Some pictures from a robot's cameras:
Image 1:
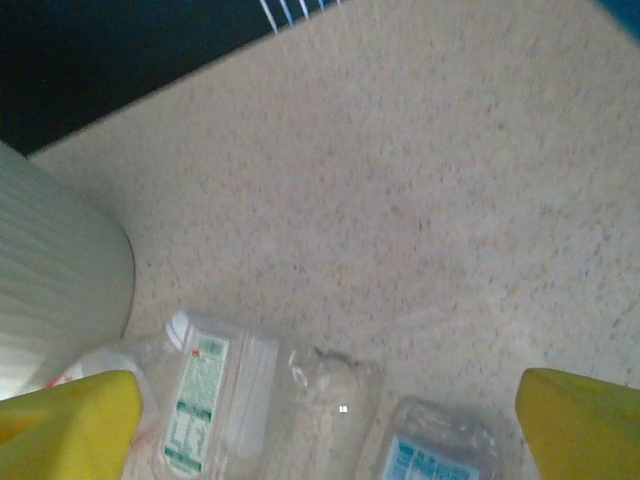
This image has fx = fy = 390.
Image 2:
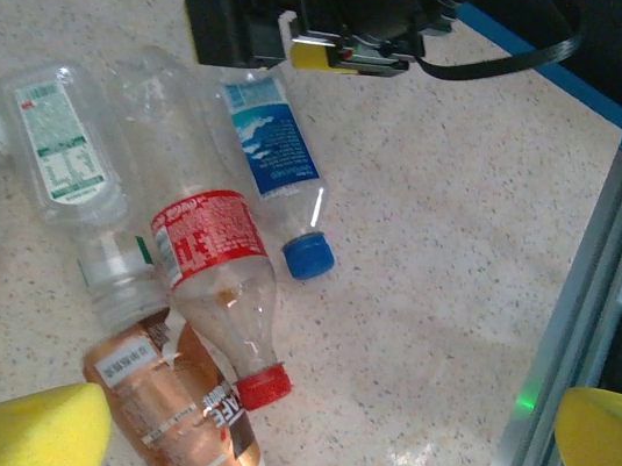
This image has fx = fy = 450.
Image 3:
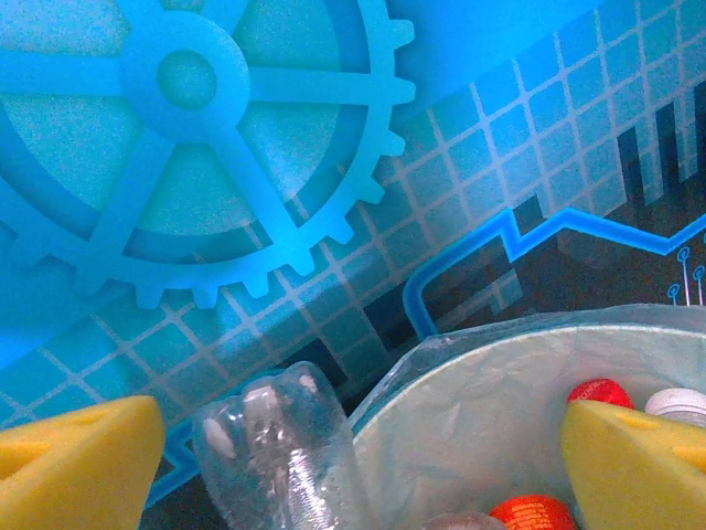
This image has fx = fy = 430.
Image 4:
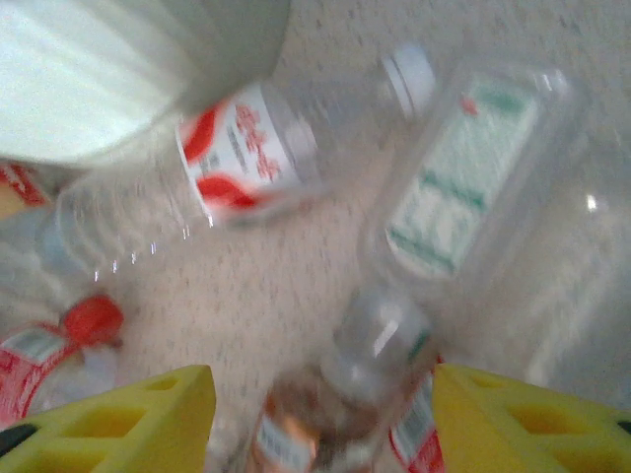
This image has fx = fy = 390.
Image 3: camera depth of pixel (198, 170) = 26.4 cm
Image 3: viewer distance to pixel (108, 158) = 24.6 cm
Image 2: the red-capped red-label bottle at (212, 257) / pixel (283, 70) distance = 20.5 cm
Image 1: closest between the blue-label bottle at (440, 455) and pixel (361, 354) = The blue-label bottle at (440, 455)
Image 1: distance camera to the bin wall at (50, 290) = 26.7 cm
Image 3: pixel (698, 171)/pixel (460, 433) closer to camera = Pixel (460, 433)
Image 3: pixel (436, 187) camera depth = 32.4 cm
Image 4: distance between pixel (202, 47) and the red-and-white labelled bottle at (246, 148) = 5.5 cm
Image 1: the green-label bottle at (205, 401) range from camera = 21.6 cm
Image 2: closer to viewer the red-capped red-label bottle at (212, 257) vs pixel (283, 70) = The red-capped red-label bottle at (212, 257)
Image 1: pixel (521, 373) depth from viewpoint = 23.0 cm
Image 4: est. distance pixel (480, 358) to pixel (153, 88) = 20.8 cm
